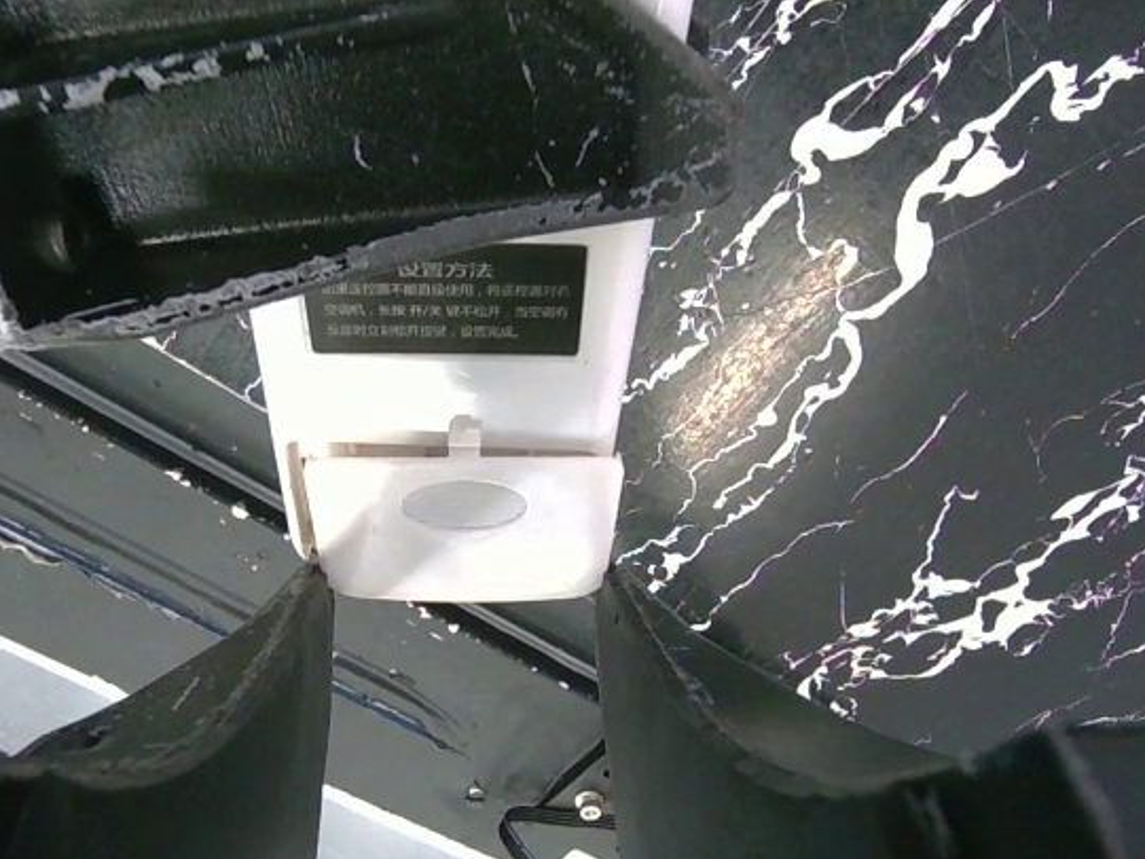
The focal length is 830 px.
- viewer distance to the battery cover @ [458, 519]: 13.2 centimetres
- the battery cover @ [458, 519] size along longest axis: 4.8 centimetres
